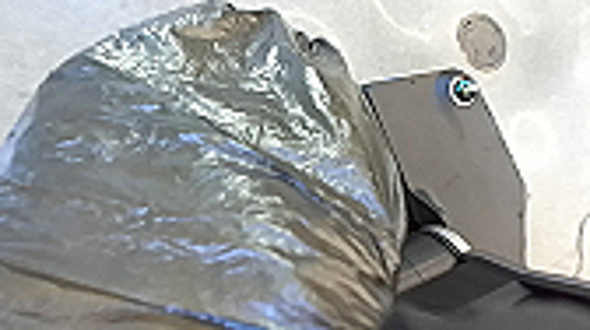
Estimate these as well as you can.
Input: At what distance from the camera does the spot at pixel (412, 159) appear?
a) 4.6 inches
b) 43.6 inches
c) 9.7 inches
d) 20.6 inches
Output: d
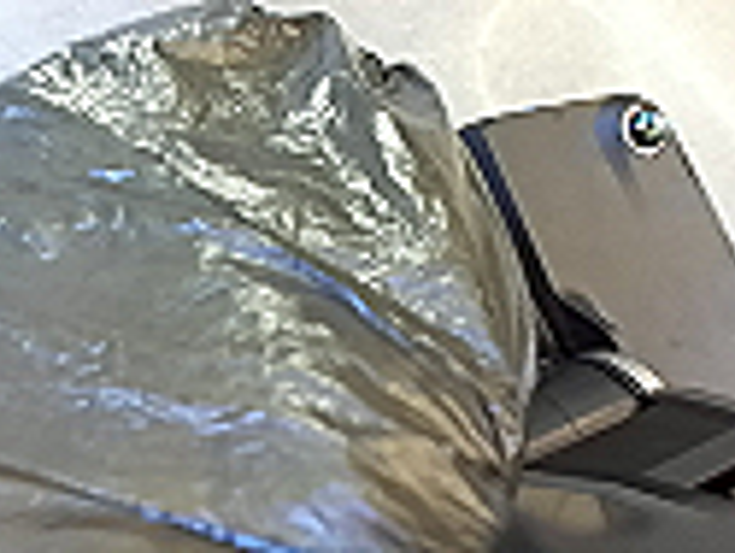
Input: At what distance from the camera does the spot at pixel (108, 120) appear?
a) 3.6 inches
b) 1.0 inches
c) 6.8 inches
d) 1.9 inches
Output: c
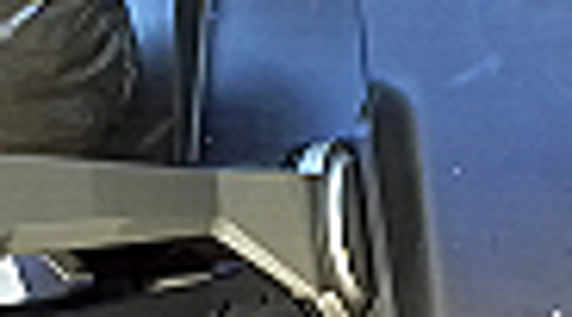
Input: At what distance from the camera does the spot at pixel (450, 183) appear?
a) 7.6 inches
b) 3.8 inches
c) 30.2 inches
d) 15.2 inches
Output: d
